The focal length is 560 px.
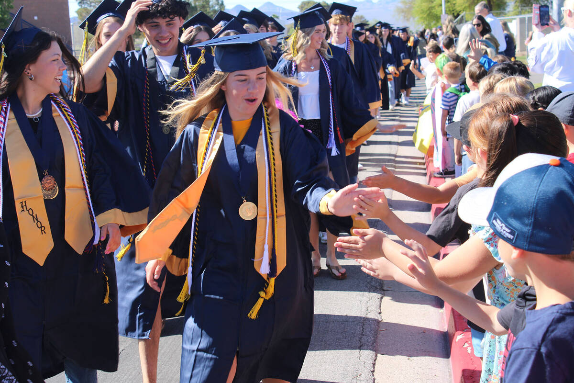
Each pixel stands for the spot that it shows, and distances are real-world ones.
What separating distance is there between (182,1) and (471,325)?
2.91 m

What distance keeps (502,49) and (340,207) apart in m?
8.74

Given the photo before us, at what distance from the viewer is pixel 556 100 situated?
10.5ft

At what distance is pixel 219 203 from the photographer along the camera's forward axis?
267 cm

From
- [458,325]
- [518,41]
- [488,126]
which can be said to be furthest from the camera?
[518,41]

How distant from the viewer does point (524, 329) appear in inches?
62.4

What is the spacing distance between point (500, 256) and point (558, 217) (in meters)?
0.53

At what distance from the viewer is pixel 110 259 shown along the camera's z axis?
10.4ft

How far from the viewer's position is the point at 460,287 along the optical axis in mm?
2355

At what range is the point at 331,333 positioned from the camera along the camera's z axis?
161 inches

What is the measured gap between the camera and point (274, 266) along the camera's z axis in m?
2.62

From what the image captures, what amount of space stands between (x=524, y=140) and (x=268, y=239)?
1186 millimetres

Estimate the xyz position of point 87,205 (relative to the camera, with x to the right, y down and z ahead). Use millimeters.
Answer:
(-1051, 72, 2979)

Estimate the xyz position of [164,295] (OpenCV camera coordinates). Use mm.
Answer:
(-849, 720, 3908)

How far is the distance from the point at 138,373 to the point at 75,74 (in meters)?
1.96

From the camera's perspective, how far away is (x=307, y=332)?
283 centimetres

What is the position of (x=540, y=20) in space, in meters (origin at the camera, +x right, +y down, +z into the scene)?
(3.28, -2.20, 7.30)

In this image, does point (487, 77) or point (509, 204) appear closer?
point (509, 204)

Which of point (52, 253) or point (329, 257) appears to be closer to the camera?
point (52, 253)

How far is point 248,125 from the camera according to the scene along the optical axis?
278cm

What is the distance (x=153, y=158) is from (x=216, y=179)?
124cm

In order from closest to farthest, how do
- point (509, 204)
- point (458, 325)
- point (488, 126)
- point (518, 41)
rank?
point (509, 204), point (488, 126), point (458, 325), point (518, 41)

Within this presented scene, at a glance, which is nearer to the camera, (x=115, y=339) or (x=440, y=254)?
(x=115, y=339)
